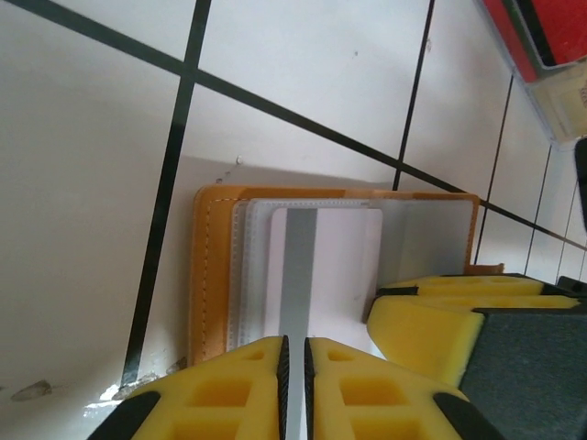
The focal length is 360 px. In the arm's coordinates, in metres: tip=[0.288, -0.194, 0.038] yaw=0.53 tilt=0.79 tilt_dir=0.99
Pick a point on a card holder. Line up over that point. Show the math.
Card holder: at (213, 275)
Where the gripper would land: (262, 334)
Offset right in the image ≈ -0.012 m
Offset up in the image ≈ 0.019 m
Image right, in the arm's axes = (cos(yaw), sin(yaw)) = (cos(0.53), sin(0.53)) = (0.863, 0.506)
Image up, in the arm's axes = (-sin(yaw), cos(yaw)) = (-0.506, 0.863)
Move = offset right × image right + offset up × image up = -0.012 × (0.863, 0.506) + 0.019 × (-0.506, 0.863) = (-0.020, 0.010) m
Goal = tip + move = (0.288, -0.194) + (-0.020, 0.010) = (0.268, -0.184) m
Length of the move = √((-0.020)² + 0.010²) = 0.022 m
Lined up already (within 0.02 m)? 0.022 ≥ 0.02, so no
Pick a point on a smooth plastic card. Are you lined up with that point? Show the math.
Smooth plastic card: at (339, 266)
Where the gripper would land: (262, 334)
Offset right in the image ≈ 0.032 m
Offset up in the image ≈ 0.015 m
Image right, in the arm's axes = (cos(yaw), sin(yaw)) = (cos(0.53), sin(0.53)) = (0.863, 0.506)
Image up, in the arm's axes = (-sin(yaw), cos(yaw)) = (-0.506, 0.863)
Move = offset right × image right + offset up × image up = 0.032 × (0.863, 0.506) + 0.015 × (-0.506, 0.863) = (0.020, 0.029) m
Goal = tip + move = (0.288, -0.194) + (0.020, 0.029) = (0.308, -0.165) m
Length of the move = √(0.020² + 0.029²) = 0.035 m
Lined up (within 0.02 m)? 0.035 ≥ 0.02, so no
